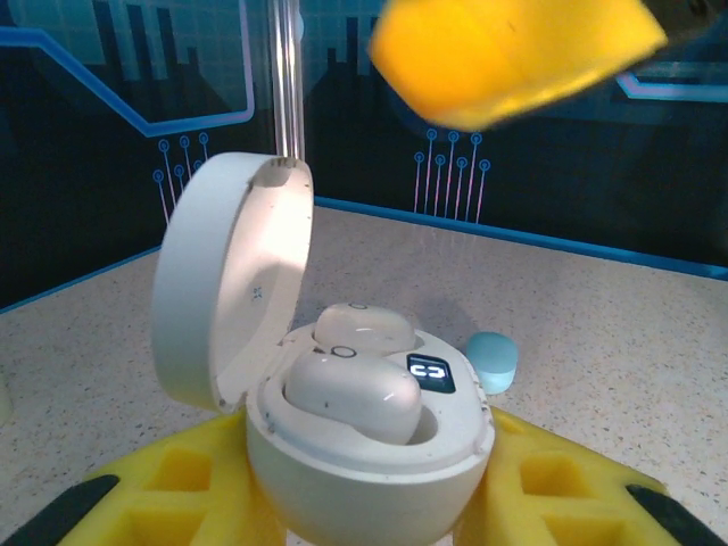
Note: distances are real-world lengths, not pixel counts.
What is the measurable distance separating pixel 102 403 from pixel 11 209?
0.280 metres

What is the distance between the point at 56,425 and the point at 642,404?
1.424 feet

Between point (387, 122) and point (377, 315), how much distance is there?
2.327 feet

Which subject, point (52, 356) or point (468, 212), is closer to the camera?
point (52, 356)

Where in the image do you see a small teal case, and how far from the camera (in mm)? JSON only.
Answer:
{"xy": [494, 361], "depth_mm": 346}

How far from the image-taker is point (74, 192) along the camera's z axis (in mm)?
524

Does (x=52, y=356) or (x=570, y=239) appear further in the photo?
(x=570, y=239)

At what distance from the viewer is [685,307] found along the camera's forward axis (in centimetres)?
47.3

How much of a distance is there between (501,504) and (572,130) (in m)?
0.669

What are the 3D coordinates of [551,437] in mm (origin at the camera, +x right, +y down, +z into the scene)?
(31, 27, 72)

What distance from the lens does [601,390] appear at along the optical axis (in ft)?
1.158

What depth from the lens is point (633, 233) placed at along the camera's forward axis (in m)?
0.633

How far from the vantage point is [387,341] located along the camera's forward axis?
0.082 meters

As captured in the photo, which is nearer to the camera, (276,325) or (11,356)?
(276,325)

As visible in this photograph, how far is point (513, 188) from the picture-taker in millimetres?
688

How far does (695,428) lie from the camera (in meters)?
0.316

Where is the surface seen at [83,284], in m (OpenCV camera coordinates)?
(-0.323, 0.014, 0.505)

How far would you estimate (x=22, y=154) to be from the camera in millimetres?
467
